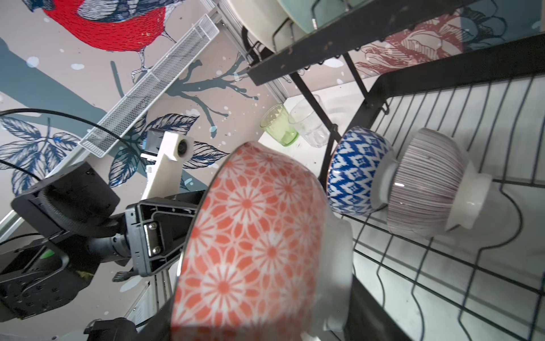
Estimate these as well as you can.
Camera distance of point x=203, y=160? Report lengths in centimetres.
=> about 68.6 cm
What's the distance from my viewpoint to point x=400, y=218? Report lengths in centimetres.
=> about 18.0 cm
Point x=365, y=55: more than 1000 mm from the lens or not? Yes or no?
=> no
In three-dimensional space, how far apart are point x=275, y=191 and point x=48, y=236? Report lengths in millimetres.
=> about 275 mm
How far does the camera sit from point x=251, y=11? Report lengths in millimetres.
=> about 145 mm
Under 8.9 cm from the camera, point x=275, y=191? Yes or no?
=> yes
